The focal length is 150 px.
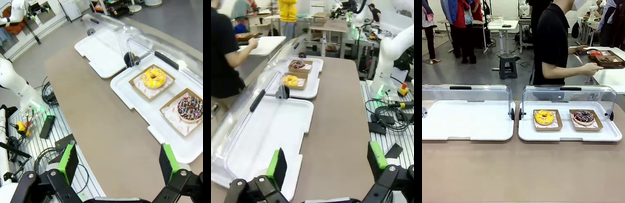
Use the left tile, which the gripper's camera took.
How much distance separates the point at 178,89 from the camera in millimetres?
524

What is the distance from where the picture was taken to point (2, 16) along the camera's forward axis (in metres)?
2.682

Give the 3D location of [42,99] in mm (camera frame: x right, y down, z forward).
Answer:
(-410, -17, 1002)

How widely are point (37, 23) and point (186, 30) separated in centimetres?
346.0

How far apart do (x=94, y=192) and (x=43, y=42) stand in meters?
3.840

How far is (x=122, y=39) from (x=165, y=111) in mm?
335

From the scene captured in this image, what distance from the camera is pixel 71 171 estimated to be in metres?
0.116

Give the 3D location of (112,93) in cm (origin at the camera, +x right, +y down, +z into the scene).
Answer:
(4.6, -3.5, 65.2)

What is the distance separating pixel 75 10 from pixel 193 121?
4018mm

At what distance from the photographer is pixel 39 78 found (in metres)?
2.550

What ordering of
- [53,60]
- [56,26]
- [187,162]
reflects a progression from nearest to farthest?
[187,162] → [53,60] → [56,26]

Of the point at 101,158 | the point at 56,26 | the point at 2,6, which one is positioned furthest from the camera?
the point at 56,26

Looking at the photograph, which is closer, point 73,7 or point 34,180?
point 34,180

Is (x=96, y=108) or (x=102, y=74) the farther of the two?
(x=102, y=74)

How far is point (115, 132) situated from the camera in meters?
0.546

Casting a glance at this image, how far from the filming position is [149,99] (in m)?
0.543

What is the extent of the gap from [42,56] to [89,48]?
2.571 metres

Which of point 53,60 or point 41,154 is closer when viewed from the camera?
point 41,154

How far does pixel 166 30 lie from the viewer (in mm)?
2185

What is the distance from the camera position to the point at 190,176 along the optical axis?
8.3 centimetres

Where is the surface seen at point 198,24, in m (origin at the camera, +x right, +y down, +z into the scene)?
(1.645, -1.349, 2.030)

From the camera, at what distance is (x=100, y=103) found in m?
0.643

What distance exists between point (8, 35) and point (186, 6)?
4.292 m
